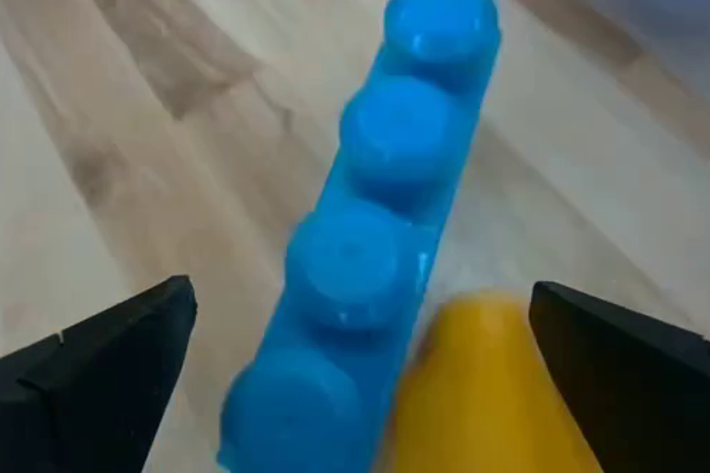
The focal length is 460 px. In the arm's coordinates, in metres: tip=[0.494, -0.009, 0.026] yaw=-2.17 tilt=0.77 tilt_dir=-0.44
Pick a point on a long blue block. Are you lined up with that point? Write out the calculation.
Long blue block: pixel (364, 252)
Spot straight below the gripper: (366, 297)
Error right in the picture ≈ 0.001 m
Error up in the picture ≈ 0.003 m
Picture right, in the arm's axes = (cos(yaw), sin(yaw)) = (cos(-2.17), sin(-2.17)) = (-0.564, -0.826)
Picture up, in the arm's axes = (-sin(yaw), cos(yaw)) = (0.826, -0.564)
Move = error right × picture right + error up × picture up = 0.001 × (-0.564, -0.826) + 0.003 × (0.826, -0.564) = (0.002, -0.003) m
New position = tip + move = (0.494, -0.009) + (0.002, -0.003) = (0.496, -0.012) m
Length of the move = √(0.002² + (-0.003)²) = 0.004 m
Lined up (within 0.02 m)? 0.004 < 0.02, so yes
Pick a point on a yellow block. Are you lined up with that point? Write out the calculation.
Yellow block: pixel (492, 389)
Spot straight below the gripper: (366, 297)
Error right in the picture ≈ 0.032 m
Error up in the picture ≈ -0.020 m
Picture right, in the arm's axes = (cos(yaw), sin(yaw)) = (cos(-2.17), sin(-2.17)) = (-0.564, -0.826)
Picture up, in the arm's axes = (-sin(yaw), cos(yaw)) = (0.826, -0.564)
Move = error right × picture right + error up × picture up = 0.032 × (-0.564, -0.826) + (-0.020) × (0.826, -0.564) = (-0.035, -0.015) m
New position = tip + move = (0.494, -0.009) + (-0.035, -0.015) = (0.459, -0.024) m
Length of the move = √((-0.035)² + (-0.015)²) = 0.038 m
Lined up (within 0.02 m)? 0.038 ≥ 0.02, so no
